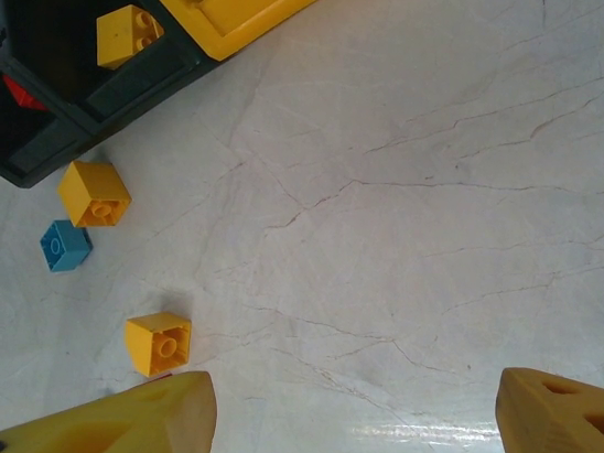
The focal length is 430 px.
the small blue brick aperture needed (centimetres): 4
the small blue brick z-depth (centimetres): 35
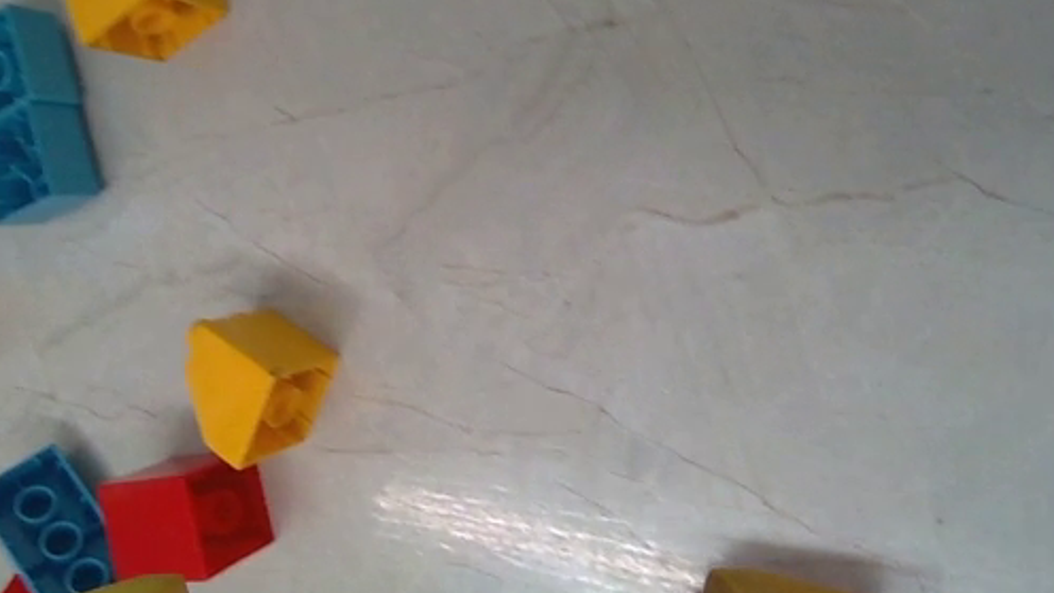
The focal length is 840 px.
the tilted yellow brick at column 260, row 387 aperture needed (centimetres): 4
the red brick at column 185, row 519 z-depth (centimetres): 24
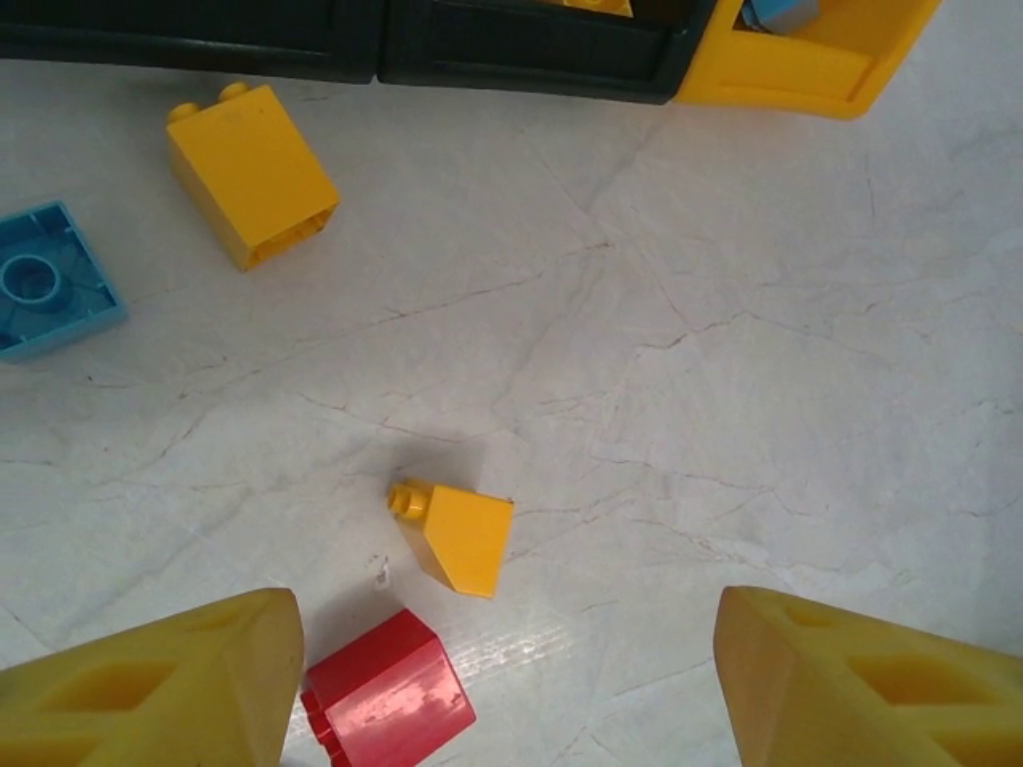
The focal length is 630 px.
the yellow sloped lego at column 456, row 536 aperture needed (centimetres): 3
the red lego at column 387, row 697 z-depth (centimetres): 18
